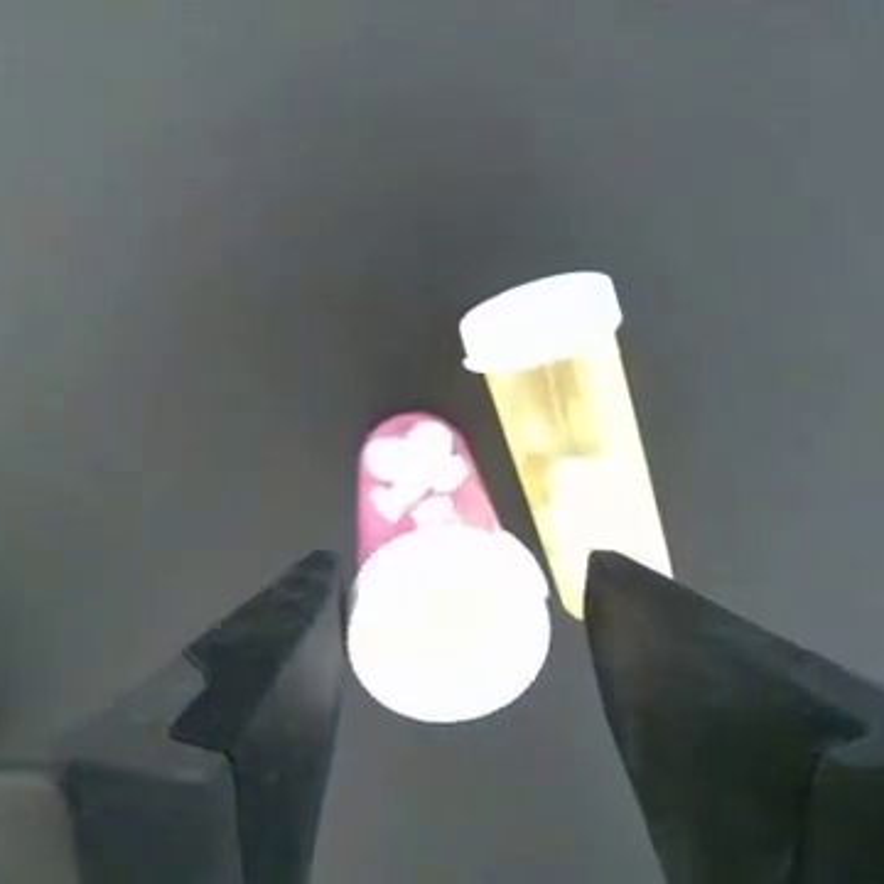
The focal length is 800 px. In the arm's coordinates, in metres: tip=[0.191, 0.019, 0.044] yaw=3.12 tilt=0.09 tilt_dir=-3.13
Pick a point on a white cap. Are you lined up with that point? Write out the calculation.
White cap: pixel (538, 322)
Going straight down, the gripper lands at: (458, 589)
Offset right in the image ≈ 0.017 m
Offset up in the image ≈ 0.030 m
Image right, in the arm's axes = (cos(yaw), sin(yaw)) = (cos(3.12), sin(3.12)) = (-1.000, 0.022)
Image up, in the arm's axes = (-sin(yaw), cos(yaw)) = (-0.022, -1.000)
Move = offset right × image right + offset up × image up = 0.017 × (-1.000, 0.022) + 0.030 × (-0.022, -1.000) = (-0.018, -0.030) m
Goal = tip + move = (0.191, 0.019) + (-0.018, -0.030) = (0.173, -0.011) m
Length of the move = √((-0.018)² + (-0.030)²) = 0.035 m
Lined up (within 0.02 m)? 0.035 ≥ 0.02, so no
